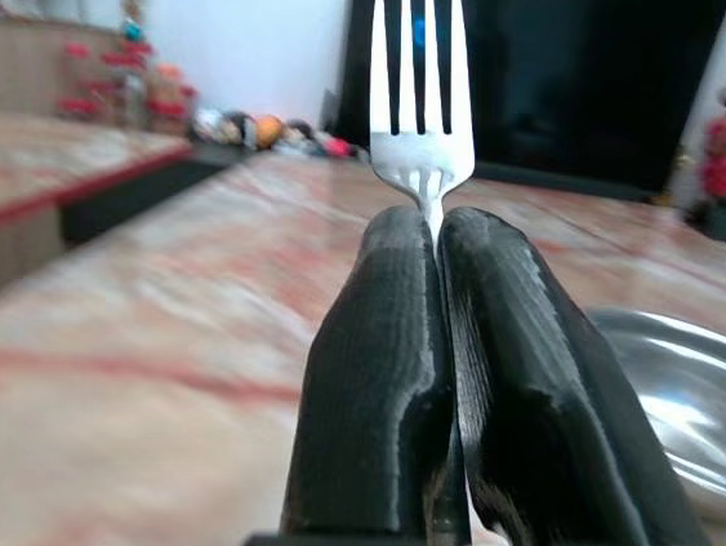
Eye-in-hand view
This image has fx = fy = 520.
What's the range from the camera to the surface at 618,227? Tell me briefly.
Estimated at 80.0 cm.

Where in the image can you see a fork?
423,151

